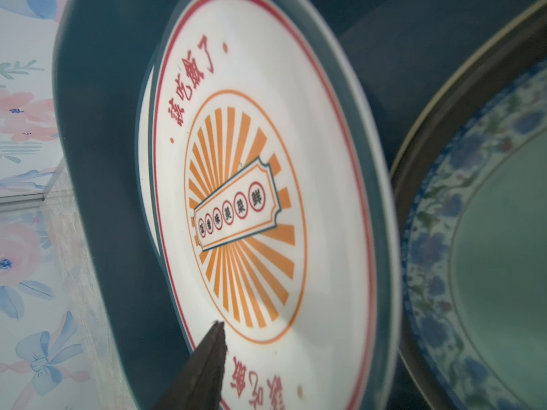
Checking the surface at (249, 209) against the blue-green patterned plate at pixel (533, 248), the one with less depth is the blue-green patterned plate at pixel (533, 248).
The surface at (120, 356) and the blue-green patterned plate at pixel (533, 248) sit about 9 in from each other.
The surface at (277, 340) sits 4 in from the camera.
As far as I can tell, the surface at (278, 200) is 4 in from the camera.
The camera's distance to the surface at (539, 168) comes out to 3 in.
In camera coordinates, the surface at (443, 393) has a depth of 3 in.
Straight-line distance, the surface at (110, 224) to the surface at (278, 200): 6 in.
